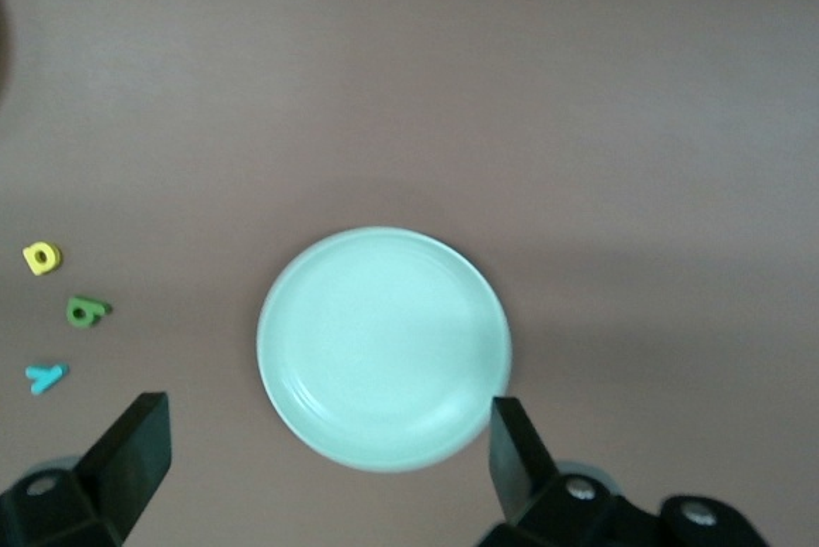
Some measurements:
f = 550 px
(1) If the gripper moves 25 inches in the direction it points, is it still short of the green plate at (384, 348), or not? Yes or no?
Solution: no
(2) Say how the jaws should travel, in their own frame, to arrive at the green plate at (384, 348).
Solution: It's 2.5 centimetres to the right, 8.8 centimetres down and 28.1 centimetres forward.
